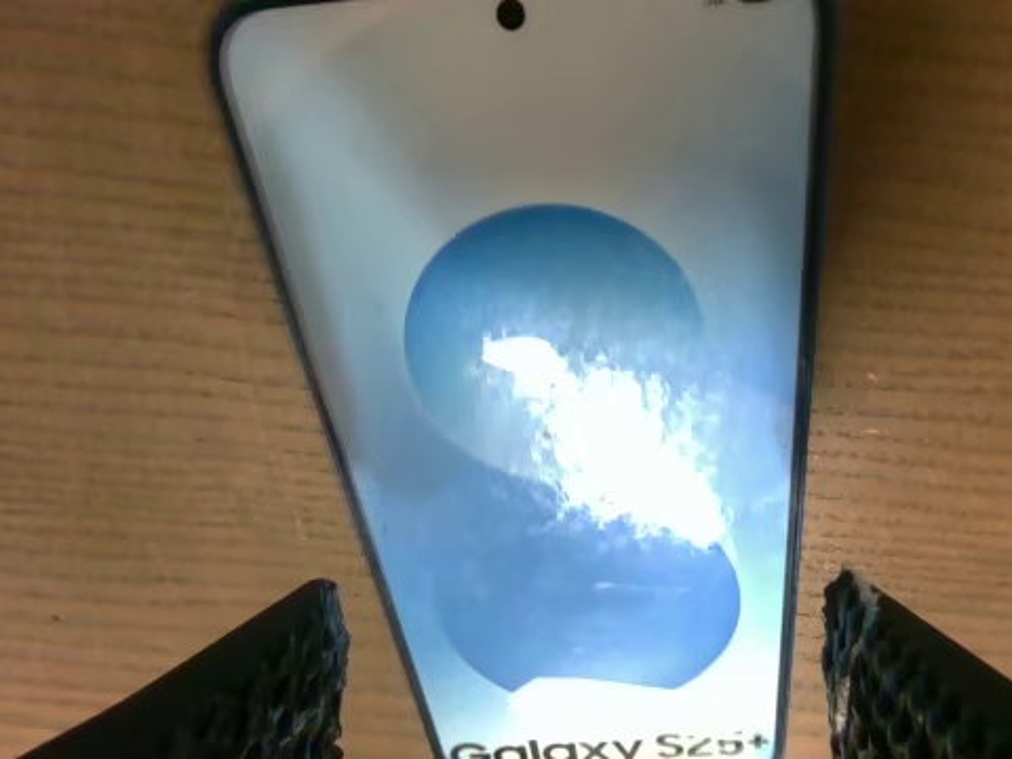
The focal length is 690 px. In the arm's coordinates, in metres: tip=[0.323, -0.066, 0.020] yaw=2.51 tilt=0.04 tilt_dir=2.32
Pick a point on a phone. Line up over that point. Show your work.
Phone: at (532, 165)
Going straight down, the gripper lands at: (585, 533)
Error right in the picture ≈ -0.007 m
Error up in the picture ≈ 0.059 m
Picture right, in the arm's axes = (cos(yaw), sin(yaw)) = (cos(2.51), sin(2.51)) = (-0.807, 0.590)
Picture up, in the arm's axes = (-sin(yaw), cos(yaw)) = (-0.590, -0.807)
Move = error right × picture right + error up × picture up = -0.007 × (-0.807, 0.590) + 0.059 × (-0.590, -0.807) = (-0.029, -0.052) m
Goal = tip + move = (0.323, -0.066) + (-0.029, -0.052) = (0.294, -0.118) m
Distance to move = √((-0.029)² + (-0.052)²) = 0.060 m
Lined up before the move (within 0.02 m)? 0.060 ≥ 0.02, so no
